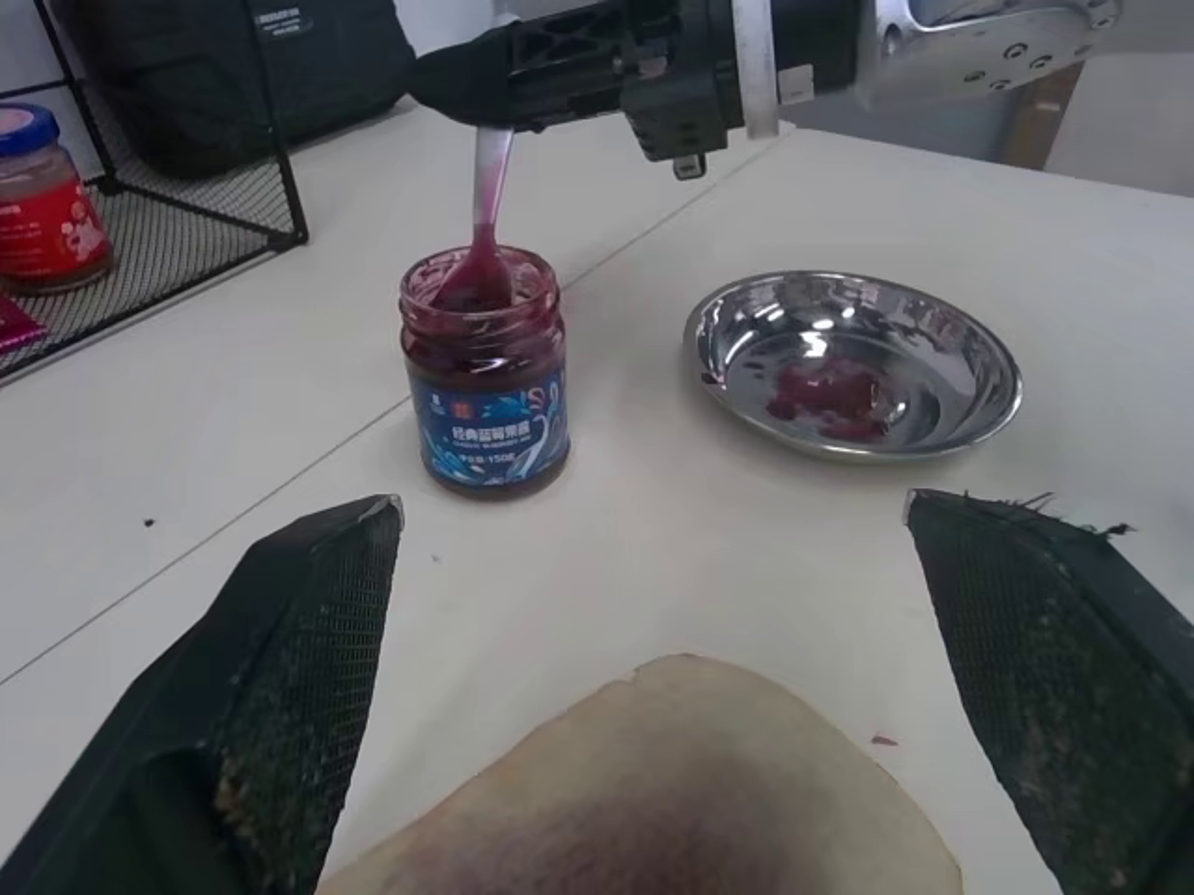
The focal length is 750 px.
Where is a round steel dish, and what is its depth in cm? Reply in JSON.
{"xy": [851, 368], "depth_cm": 33.8}
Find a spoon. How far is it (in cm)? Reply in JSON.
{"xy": [478, 288], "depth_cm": 24.5}
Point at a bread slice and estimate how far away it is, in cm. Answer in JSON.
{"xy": [691, 782], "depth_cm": 18.3}
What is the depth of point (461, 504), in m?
0.28
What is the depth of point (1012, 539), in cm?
7.8
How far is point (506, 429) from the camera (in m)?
0.26
